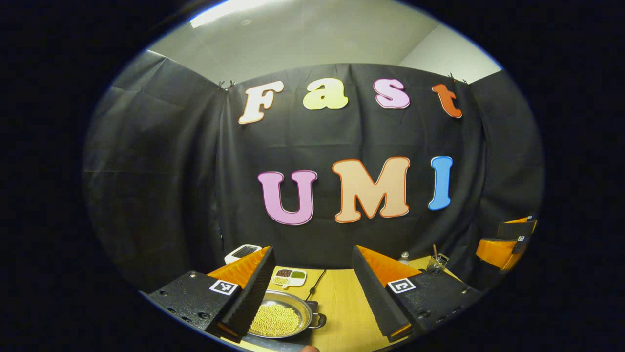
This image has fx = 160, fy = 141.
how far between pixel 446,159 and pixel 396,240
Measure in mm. 520
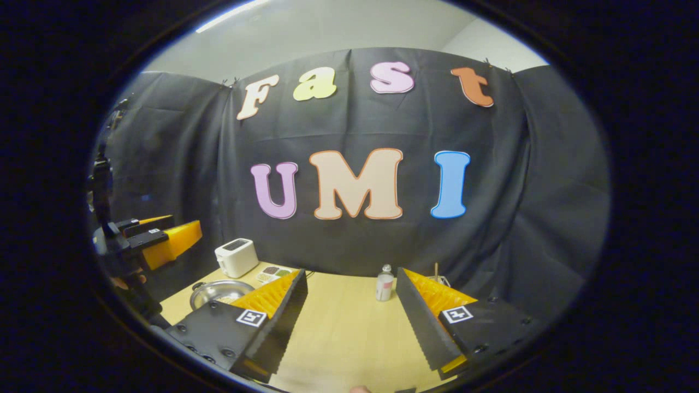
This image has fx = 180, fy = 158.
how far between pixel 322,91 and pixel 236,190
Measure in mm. 698
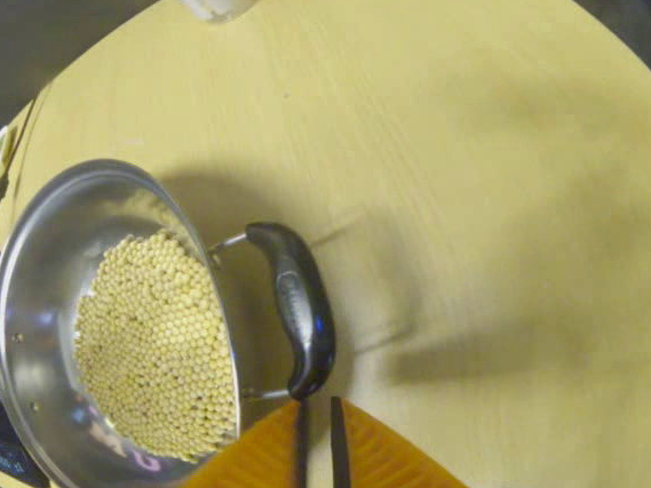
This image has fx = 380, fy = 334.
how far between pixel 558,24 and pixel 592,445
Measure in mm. 328
